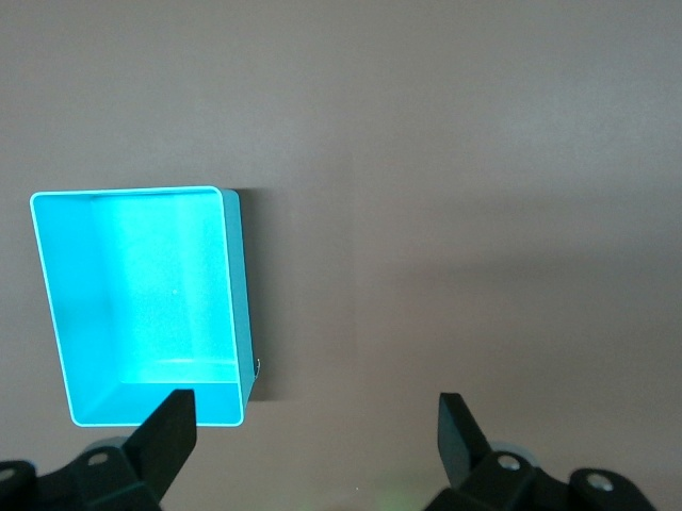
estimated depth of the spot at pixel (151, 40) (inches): 21.6
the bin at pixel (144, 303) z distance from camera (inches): 24.7
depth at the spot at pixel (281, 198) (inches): 23.1
